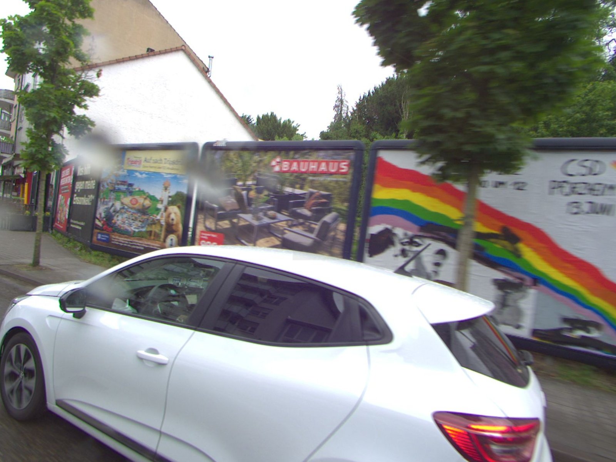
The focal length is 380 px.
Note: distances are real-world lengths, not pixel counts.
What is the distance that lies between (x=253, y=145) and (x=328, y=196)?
2030 mm

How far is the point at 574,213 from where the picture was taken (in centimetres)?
526

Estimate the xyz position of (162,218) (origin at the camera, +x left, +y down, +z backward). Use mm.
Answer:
(3500, -281, -8996)

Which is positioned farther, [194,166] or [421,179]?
[194,166]

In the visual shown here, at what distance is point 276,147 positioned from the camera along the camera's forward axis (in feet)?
24.6

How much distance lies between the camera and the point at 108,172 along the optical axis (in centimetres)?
1023

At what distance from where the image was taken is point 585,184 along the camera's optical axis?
5.21m

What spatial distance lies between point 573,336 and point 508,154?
280 centimetres

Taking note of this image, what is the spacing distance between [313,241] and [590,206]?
4076 mm

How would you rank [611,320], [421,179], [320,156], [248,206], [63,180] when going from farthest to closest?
1. [63,180]
2. [248,206]
3. [320,156]
4. [421,179]
5. [611,320]

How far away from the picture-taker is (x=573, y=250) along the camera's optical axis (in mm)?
5253

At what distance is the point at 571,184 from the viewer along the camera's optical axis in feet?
17.3

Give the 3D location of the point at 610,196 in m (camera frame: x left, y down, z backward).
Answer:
(-3.91, -0.43, -5.12)

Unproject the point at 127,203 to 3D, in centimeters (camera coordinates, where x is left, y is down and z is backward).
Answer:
(471, -70, -971)

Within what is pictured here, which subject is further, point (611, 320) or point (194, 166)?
point (194, 166)

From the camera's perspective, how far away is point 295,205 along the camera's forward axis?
285 inches

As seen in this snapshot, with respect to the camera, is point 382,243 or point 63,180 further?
point 63,180

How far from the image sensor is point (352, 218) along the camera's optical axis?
6.64m

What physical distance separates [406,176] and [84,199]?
10320mm

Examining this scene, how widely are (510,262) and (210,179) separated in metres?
5.96

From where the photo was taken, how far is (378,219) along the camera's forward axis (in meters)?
6.52

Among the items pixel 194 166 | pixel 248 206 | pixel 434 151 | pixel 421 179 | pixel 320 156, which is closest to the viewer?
pixel 434 151

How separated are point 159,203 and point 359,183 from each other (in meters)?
5.12
